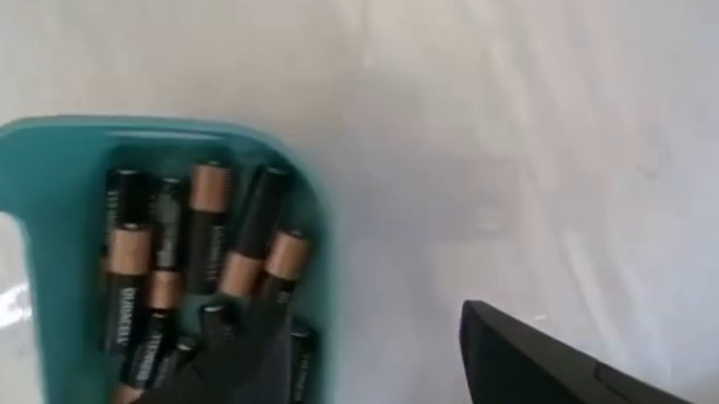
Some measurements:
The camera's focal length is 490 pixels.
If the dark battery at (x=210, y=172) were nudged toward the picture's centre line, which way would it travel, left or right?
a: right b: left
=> a
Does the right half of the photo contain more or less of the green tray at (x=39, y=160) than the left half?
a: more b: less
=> b
